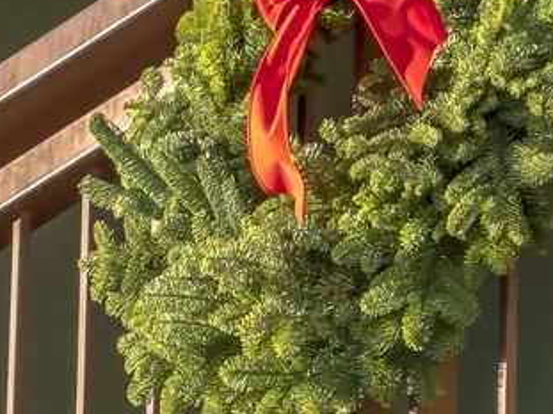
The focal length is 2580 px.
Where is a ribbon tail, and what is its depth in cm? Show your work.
Pixel: (278, 105)
Endpoints: (269, 192), (288, 6)
Apparent size = √((288 − 269)² + (192 − 6)²) = 187 px
Physical size ≈ 20.9 cm
Distance = focal length × physical size / apparent size = 2580 × 20.9 / 187 = 288.4 cm
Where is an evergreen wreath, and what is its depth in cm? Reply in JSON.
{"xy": [376, 164], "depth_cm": 281.3}
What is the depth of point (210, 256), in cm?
287.0
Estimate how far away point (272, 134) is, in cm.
284.8
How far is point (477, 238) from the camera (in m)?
2.812
